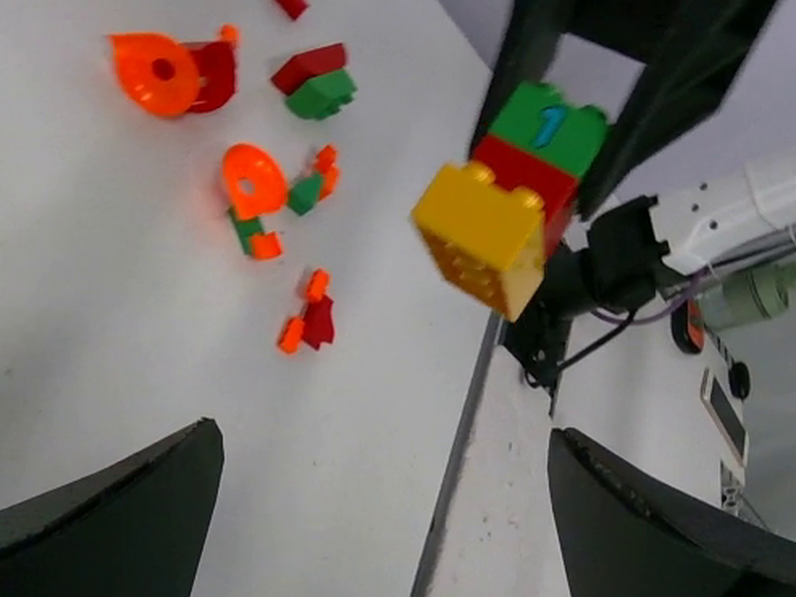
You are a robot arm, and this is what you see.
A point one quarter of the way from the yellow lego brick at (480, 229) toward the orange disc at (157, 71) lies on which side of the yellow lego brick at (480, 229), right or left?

left

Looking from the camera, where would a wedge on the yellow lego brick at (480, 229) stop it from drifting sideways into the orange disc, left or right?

left

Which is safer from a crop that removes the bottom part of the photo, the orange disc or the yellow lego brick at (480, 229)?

the orange disc

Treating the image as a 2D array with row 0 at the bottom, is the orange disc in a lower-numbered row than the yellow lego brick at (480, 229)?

no

